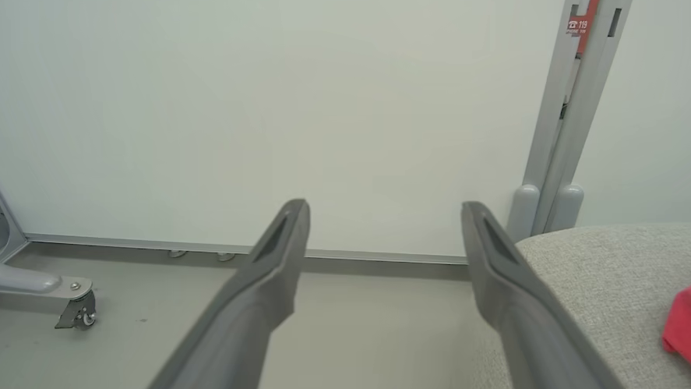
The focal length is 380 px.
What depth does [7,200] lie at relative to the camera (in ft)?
2.566

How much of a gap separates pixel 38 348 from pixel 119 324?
0.130 m

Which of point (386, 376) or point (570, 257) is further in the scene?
point (386, 376)

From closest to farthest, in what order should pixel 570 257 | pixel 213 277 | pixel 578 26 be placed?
pixel 570 257 → pixel 578 26 → pixel 213 277

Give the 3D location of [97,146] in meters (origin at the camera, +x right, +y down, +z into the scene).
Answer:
(-0.421, -0.082, 0.683)

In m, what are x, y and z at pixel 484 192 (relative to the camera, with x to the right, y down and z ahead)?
(0.230, -0.003, 0.617)

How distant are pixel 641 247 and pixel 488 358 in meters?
0.156

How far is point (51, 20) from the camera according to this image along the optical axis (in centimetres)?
58.1

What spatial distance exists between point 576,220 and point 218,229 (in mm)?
640

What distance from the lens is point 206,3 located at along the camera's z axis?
53.8cm

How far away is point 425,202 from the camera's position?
64.3 cm

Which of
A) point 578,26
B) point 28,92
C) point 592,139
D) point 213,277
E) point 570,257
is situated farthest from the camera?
point 213,277

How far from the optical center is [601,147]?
55.1 centimetres

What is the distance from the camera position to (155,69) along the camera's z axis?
59.7cm

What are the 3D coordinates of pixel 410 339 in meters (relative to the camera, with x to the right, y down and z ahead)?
(0.112, 0.249, 0.643)

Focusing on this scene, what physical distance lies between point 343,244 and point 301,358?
0.208 meters

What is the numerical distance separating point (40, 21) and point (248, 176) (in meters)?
0.367

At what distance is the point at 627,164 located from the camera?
1.825ft

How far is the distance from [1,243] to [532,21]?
40.80 inches

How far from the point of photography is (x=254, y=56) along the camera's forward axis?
0.564 m

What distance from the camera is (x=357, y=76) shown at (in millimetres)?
556

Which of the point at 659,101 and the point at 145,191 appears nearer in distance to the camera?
the point at 659,101

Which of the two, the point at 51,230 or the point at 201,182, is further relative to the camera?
the point at 51,230
